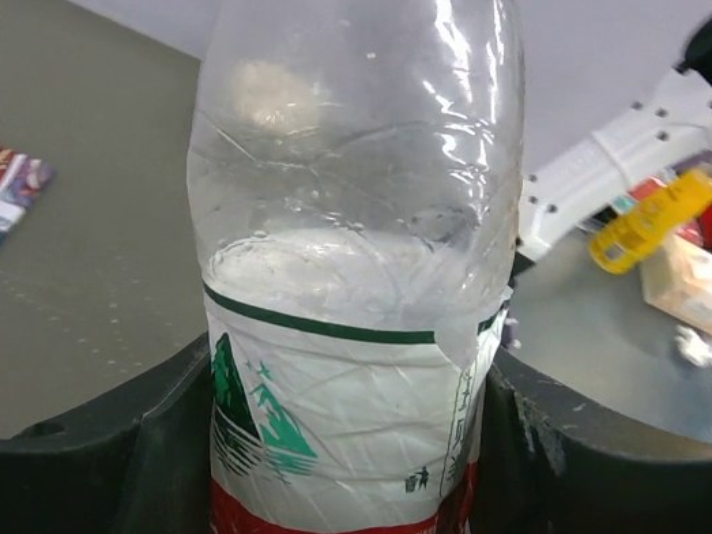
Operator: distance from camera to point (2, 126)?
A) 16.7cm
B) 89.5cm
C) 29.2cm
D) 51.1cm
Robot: D)
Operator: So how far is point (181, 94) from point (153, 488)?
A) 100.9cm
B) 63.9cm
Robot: B)
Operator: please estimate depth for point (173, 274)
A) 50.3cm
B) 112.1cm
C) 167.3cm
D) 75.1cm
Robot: A)
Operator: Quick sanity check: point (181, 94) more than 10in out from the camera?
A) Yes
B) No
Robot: A)
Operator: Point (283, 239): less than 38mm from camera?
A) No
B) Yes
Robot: A)
